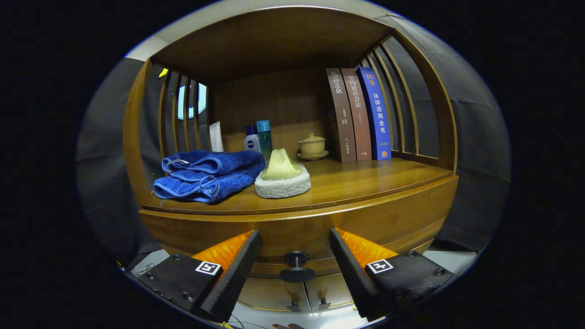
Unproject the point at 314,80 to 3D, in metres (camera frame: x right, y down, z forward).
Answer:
(0.074, -0.333, 0.437)

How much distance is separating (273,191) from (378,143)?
261 mm

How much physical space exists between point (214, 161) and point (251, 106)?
33.9 centimetres

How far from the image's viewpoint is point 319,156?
14.99 inches

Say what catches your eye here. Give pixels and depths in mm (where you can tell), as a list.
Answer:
- white sponge (283, 185): 170 mm
- saucer (313, 157): 381 mm
- folded blue towel (206, 174)
- countertop (365, 183): 181 mm
- small dark round knob (296, 267)

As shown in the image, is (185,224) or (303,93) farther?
(303,93)

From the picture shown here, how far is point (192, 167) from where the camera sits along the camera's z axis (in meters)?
0.21

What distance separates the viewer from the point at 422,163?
0.699 ft

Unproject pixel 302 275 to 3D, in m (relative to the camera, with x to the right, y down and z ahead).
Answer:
(0.009, 0.113, 0.098)

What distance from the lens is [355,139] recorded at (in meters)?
0.31

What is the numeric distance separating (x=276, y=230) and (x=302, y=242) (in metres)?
0.03

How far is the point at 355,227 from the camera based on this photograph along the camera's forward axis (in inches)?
5.14

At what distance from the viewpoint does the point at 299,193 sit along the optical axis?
0.18 metres

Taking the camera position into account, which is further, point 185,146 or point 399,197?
point 185,146

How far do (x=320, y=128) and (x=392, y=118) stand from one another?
228mm

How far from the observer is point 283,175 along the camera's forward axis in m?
0.18

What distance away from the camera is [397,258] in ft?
0.19

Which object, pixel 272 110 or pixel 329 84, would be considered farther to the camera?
pixel 272 110
